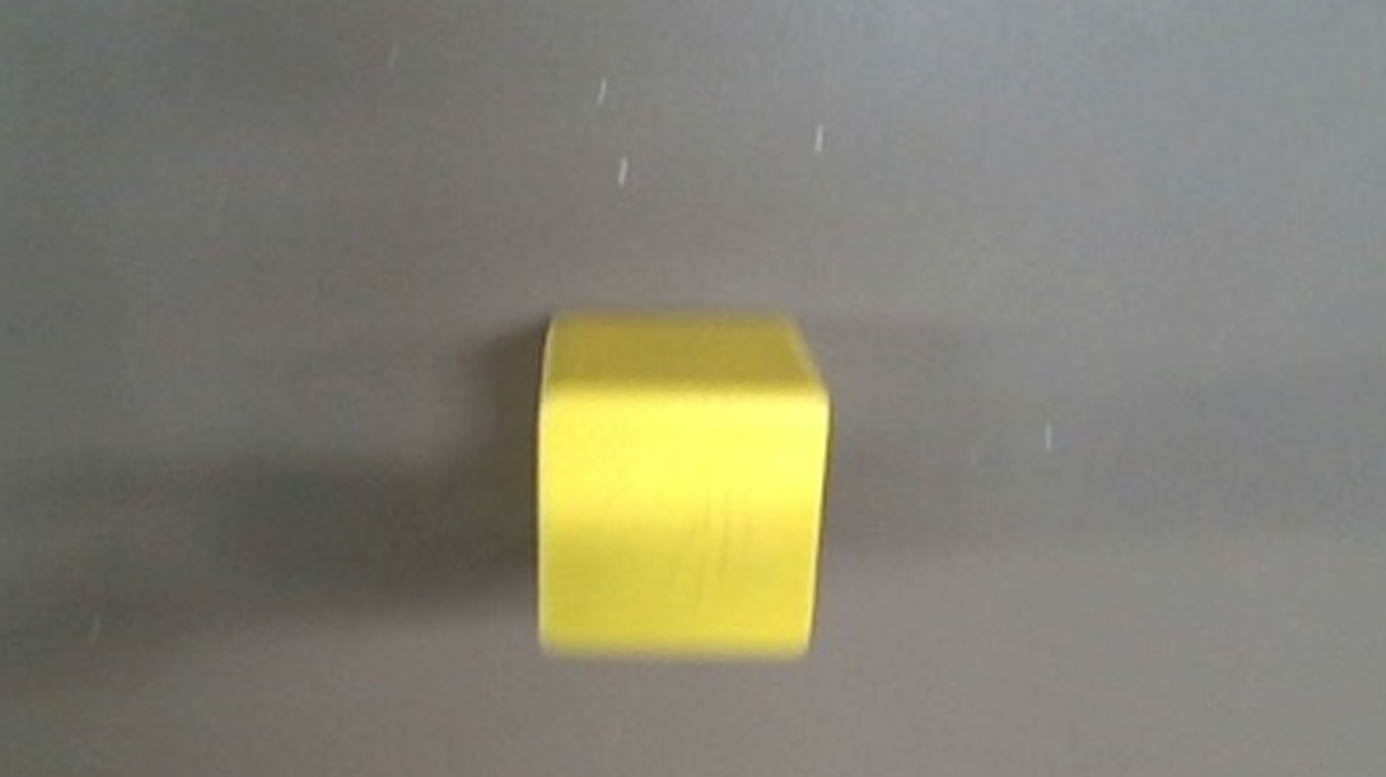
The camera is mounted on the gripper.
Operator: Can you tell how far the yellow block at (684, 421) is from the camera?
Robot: It's 22.5 centimeters away.
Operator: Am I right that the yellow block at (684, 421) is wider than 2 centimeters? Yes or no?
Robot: Yes
